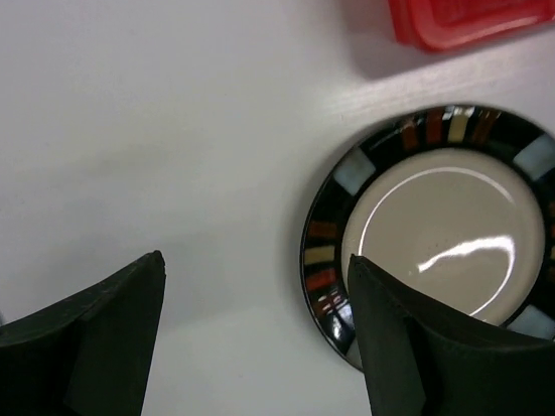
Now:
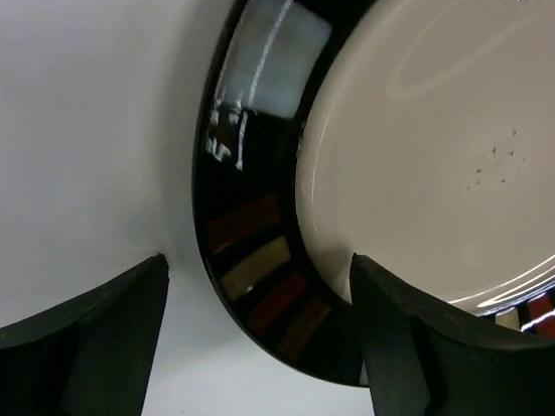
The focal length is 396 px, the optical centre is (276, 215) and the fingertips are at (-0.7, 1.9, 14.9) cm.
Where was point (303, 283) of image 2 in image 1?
[333, 276]
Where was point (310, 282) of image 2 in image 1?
[337, 277]
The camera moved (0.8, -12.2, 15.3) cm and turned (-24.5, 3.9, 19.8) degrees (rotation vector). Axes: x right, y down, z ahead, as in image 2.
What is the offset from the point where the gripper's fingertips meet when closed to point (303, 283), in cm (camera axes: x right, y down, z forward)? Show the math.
Match in image 1: (333, 276)
Lens distortion: small
With the camera's turn undone = (333, 276) rotated by (24.5, -3.9, -19.8) degrees = (295, 88)
Parallax in y = 88 - 283 = -195 px
Pixels from centre = 88 - 215 = -127 px
Depth = (focal length * move down - pixels from centre * move ahead) / parallax = (396 * (-12.2) - (-127) * 15.3) / (-195) = (-4831.2 - (-1943.1)) / (-195) = -2888.1 / (-195) = 14.8 cm
Right of the camera = (x - centre x) * depth / focal length = (303 - 276) * 14.8 / 396 = 1.0 cm
Down from the camera = (y - centre y) * depth / focal length = (283 - 215) * 14.8 / 396 = 2.5 cm
Offset = (right, down, depth) - fingertips = (1.0, 2.5, 14.8) - (-0.7, 1.9, 14.9) = (1.7, 0.6, -0.1) cm
Between the fingers? yes
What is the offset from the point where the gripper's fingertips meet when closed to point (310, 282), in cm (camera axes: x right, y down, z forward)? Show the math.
Match in image 1: (337, 277)
Lens distortion: small
With the camera's turn undone = (337, 277) rotated by (24.5, -3.9, -19.8) degrees = (299, 87)
Parallax in y = 87 - 282 = -195 px
Pixels from centre = 87 - 215 = -128 px
Depth = (focal length * move down - pixels from centre * move ahead) / parallax = (396 * (-12.2) - (-128) * 15.3) / (-195) = (-4831.2 - (-1958.4)) / (-195) = -2872.8 / (-195) = 14.7 cm
Right of the camera = (x - centre x) * depth / focal length = (310 - 276) * 14.7 / 396 = 1.3 cm
Down from the camera = (y - centre y) * depth / focal length = (282 - 215) * 14.7 / 396 = 2.5 cm
Offset = (right, down, depth) - fingertips = (1.3, 2.5, 14.7) - (-0.7, 1.9, 14.9) = (2.0, 0.6, -0.2) cm
Between the fingers? yes
